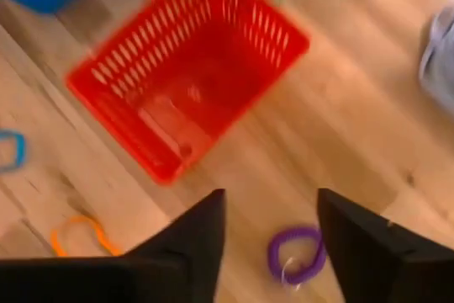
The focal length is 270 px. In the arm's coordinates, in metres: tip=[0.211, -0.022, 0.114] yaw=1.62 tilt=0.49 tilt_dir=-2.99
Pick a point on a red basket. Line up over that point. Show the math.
Red basket: pixel (179, 74)
Where the gripper would land: (271, 191)
Error right in the picture ~ -0.085 m
Error up in the picture ~ 0.107 m
Picture right, in the arm's axes = (cos(yaw), sin(yaw)) = (cos(1.62), sin(1.62)) = (-0.049, 0.999)
Picture up, in the arm's axes = (-sin(yaw), cos(yaw)) = (-0.999, -0.049)
Move = error right * picture right + error up * picture up = -0.085 * (-0.049, 0.999) + 0.107 * (-0.999, -0.049) = (-0.103, -0.090) m
Goal = tip + move = (0.211, -0.022) + (-0.103, -0.090) = (0.108, -0.112) m
Distance to move = sqrt((-0.103)**2 + (-0.090)**2) = 0.137 m
Lined up already (within 0.02 m)? 0.137 >= 0.02, so no
